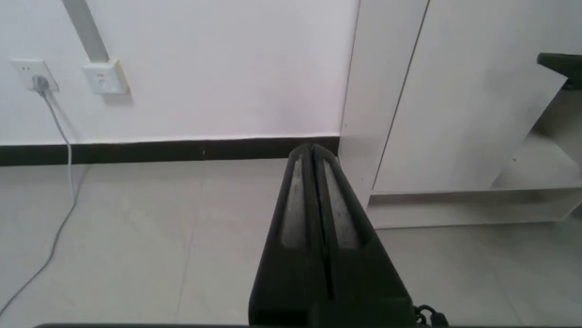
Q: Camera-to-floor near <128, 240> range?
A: It's about 58.5 centimeters away.
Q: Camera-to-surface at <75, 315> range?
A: It's about 49.0 centimeters away.
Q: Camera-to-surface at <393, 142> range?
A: It's about 46.0 centimeters away.
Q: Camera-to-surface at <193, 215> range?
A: It's about 62.8 centimeters away.
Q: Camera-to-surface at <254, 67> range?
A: It's about 59.5 centimeters away.
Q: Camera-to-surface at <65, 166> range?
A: It's about 70.1 centimeters away.
